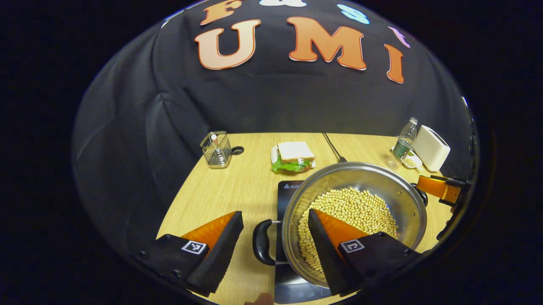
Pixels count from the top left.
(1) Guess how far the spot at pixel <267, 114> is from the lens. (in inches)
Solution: Close to 24 inches.
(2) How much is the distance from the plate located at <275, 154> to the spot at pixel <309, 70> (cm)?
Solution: Best guess: 42 centimeters.
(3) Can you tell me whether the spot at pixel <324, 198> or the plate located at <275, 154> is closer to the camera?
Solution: The spot at pixel <324, 198> is closer to the camera.
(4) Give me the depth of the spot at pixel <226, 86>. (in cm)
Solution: It's roughly 54 centimeters from the lens.
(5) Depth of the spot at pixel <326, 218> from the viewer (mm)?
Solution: It's about 113 millimeters away.
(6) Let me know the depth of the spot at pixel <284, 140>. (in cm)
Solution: About 61 centimeters from the camera.
